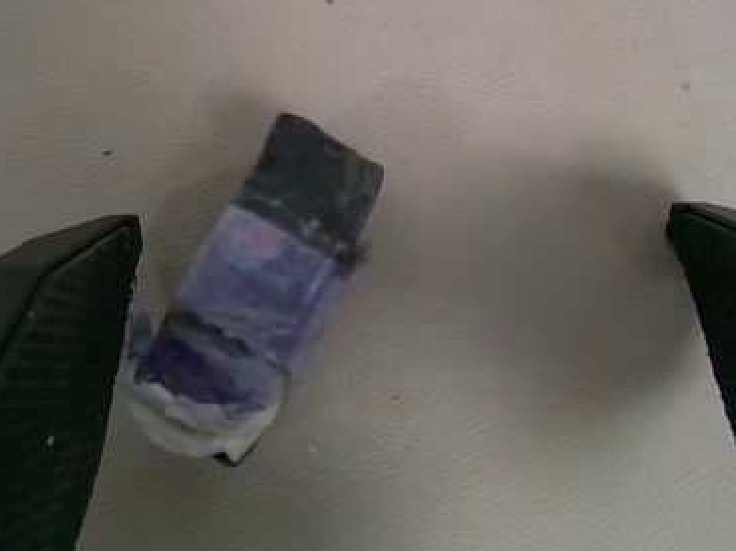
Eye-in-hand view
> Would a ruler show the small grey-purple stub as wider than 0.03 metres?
No.
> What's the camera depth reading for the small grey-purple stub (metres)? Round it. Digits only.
0.09
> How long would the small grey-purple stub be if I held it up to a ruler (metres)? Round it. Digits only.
0.04
